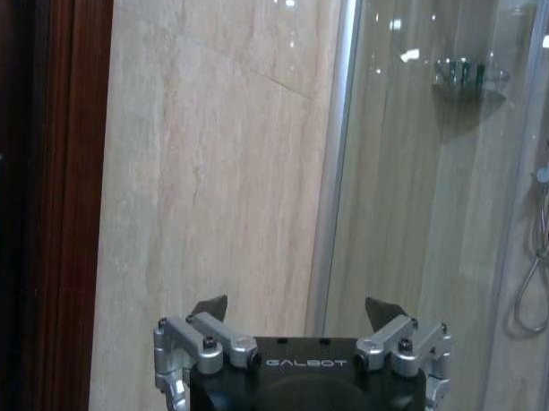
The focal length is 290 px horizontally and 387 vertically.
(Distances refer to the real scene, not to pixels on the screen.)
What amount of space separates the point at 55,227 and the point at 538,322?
2.473ft

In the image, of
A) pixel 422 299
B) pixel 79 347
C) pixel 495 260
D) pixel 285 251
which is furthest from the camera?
pixel 285 251

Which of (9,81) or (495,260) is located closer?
(9,81)

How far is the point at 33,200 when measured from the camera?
0.41 m

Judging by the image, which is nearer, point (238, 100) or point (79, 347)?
point (79, 347)

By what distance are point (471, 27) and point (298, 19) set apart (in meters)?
0.36

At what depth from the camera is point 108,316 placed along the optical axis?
47.6cm

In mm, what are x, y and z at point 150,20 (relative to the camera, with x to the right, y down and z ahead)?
(-192, -215, 455)

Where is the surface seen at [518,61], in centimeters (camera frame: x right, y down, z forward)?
(44.2, -19.5, 51.0)

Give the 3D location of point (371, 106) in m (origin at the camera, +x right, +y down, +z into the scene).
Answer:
(0.241, -0.186, 0.718)

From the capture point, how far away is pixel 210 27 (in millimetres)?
519

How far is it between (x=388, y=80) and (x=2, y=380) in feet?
2.82

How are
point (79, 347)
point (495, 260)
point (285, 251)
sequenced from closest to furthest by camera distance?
point (79, 347) → point (495, 260) → point (285, 251)

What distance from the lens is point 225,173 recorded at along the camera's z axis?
1.880 ft

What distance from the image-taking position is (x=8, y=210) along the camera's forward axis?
46.0 cm

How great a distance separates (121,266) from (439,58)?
0.70 m

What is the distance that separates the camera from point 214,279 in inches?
23.30

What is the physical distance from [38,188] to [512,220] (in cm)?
75.0

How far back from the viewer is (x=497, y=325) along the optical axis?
19.95 inches

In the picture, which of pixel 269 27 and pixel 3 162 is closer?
pixel 3 162

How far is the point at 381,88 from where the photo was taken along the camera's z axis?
70.3 centimetres

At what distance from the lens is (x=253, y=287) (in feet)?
2.17

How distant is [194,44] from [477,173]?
55.7cm
